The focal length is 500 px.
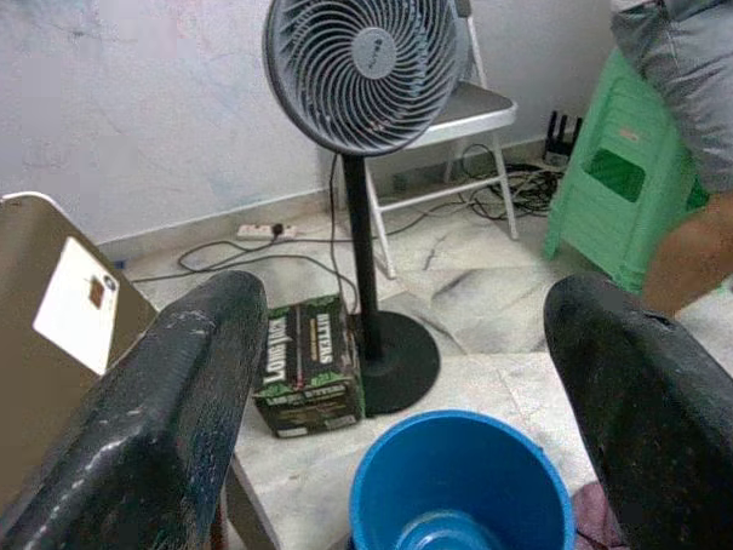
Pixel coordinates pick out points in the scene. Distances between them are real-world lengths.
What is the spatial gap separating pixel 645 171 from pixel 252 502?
94.6 centimetres

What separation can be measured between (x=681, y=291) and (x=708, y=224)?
135 mm

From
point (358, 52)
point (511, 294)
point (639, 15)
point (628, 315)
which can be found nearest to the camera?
point (628, 315)

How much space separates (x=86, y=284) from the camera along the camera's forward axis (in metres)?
0.337

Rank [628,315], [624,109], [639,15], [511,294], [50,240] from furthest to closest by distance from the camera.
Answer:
1. [511,294]
2. [624,109]
3. [639,15]
4. [50,240]
5. [628,315]

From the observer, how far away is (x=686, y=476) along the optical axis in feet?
0.199

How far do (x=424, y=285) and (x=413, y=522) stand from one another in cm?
59.3

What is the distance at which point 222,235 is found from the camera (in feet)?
4.806

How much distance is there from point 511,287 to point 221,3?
994 mm

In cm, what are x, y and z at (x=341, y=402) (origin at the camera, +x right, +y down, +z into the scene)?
(-4.7, 23.3, 90.6)

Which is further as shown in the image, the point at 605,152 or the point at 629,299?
the point at 605,152

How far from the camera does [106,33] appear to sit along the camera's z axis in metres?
1.139

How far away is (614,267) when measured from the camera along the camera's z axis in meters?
1.128

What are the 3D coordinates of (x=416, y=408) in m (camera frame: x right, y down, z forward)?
(0.099, 0.268, 0.992)

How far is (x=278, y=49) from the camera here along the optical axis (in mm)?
575

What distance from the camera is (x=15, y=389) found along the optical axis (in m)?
0.244

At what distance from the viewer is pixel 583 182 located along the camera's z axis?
3.801 feet

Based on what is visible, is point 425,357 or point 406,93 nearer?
point 406,93

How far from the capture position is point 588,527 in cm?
76.1

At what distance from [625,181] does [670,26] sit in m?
0.370

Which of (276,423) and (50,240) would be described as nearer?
(50,240)

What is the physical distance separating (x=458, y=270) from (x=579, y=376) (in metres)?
1.226

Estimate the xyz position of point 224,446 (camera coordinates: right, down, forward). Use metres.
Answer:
(-0.022, 0.027, 0.078)
